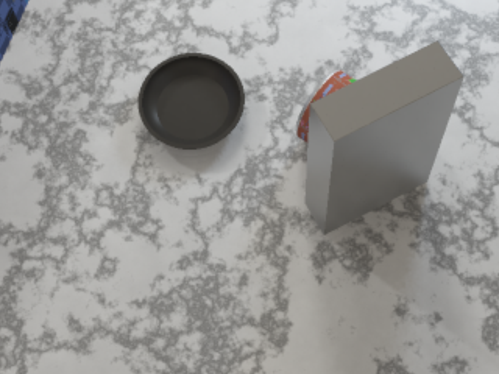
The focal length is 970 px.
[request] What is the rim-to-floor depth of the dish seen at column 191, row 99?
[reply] 18 mm.
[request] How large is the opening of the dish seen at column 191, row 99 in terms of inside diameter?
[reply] 111 mm.
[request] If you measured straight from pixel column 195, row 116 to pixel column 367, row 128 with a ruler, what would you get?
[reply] 315 mm.
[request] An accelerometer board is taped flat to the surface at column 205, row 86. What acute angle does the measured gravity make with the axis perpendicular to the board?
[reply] 1 degree.
